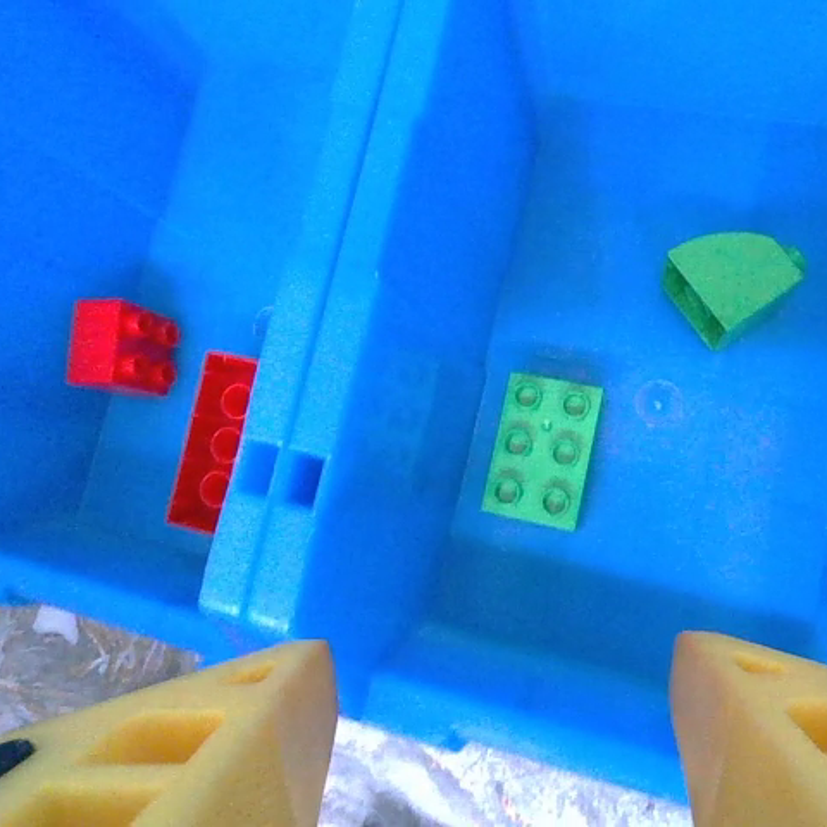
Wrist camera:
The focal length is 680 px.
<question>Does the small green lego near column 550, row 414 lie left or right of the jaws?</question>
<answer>Right.</answer>
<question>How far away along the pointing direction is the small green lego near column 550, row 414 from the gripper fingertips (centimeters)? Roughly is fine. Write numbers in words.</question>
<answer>Thirteen centimetres.</answer>
